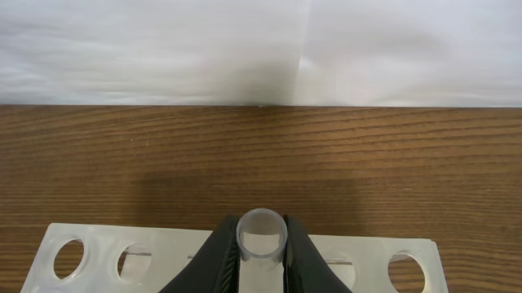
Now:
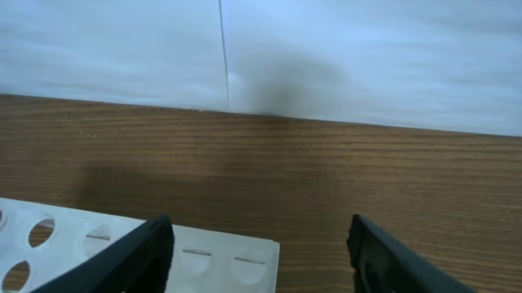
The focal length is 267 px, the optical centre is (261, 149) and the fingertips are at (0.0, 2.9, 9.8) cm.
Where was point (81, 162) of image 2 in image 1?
[137, 174]
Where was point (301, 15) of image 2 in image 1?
out of view
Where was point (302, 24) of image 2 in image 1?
out of view
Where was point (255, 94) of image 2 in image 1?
[329, 81]
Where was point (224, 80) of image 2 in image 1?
[294, 69]
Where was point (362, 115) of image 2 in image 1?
[455, 98]
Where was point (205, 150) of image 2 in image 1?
[274, 151]
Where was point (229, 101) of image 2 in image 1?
[295, 92]
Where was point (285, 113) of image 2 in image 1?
[359, 102]
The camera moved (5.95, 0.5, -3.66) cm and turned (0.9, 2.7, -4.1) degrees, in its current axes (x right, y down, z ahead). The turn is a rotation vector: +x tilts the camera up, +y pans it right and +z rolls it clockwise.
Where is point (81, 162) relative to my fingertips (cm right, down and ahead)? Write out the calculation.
In image 1: (137, 174)
Lens distortion: small
With the camera's turn undone = (137, 174) rotated by (-0.9, -2.7, 4.1) degrees = (120, 169)
Parallax in x = 120 - 81 = 39 px
Pixels from centre = 120 - 261 = -141 px
Depth = (focal length * move right - pixels from centre * move ahead) / parallax = (267 * 5.95 - (-141) * (-3.66)) / 39 = (1588.65 - 516.06) / 39 = 1072.59 / 39 = 27.5 cm
Right of the camera ≈ -18.8 cm
Down from the camera ≈ 1.4 cm
From the fingertips = (right, down, depth) - fingertips = (-18.8, 1.4, 27.5) - (0.0, 2.9, 9.8) = (-18.8, -1.5, 17.7) cm
Would the fingertips close on that exact spot? no
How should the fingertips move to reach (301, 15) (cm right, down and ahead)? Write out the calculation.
In image 1: out of view, so can't triangulate
Depth by eye ≈ 20.0 cm
Right of the camera = (x - centre x) * depth / focal length = (301 - 261) * 20.0 / 267 = 3.0 cm
Down from the camera = (y - centre y) * depth / focal length = (15 - 149) * 20.0 / 267 = -10.0 cm
From the fingertips = (right, down, depth) - fingertips = (3.0, -10.0, 20.0) - (0.0, 2.9, 9.8) = (3.0, -12.9, 10.2) cm
Would the fingertips close on that exact spot? no
